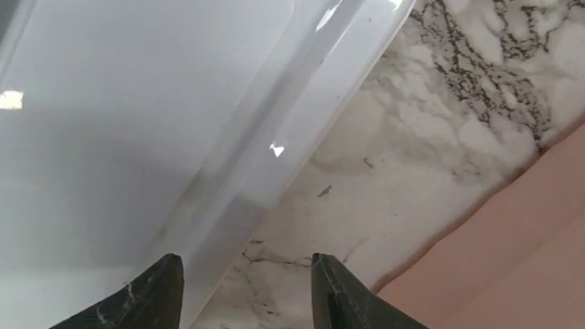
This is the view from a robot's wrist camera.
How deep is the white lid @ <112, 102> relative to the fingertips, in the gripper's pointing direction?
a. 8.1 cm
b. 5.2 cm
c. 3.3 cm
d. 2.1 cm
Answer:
c
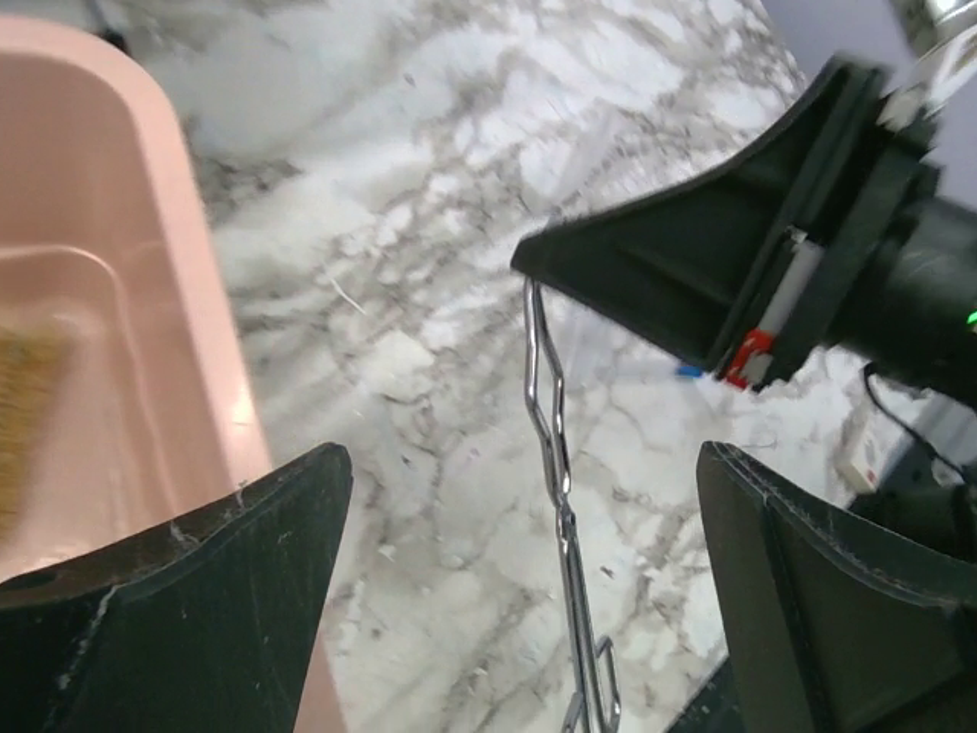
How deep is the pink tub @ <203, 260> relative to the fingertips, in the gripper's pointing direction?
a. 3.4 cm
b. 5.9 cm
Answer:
b
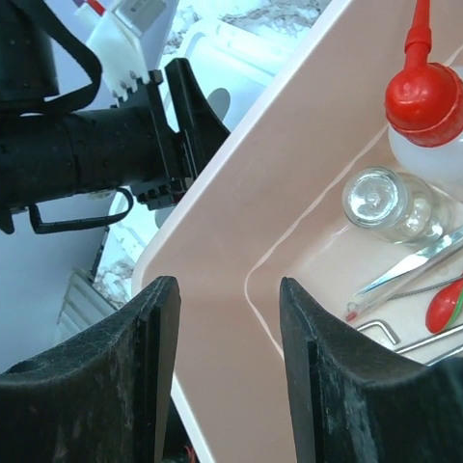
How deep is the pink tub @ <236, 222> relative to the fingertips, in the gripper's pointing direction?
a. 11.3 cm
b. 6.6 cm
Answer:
a
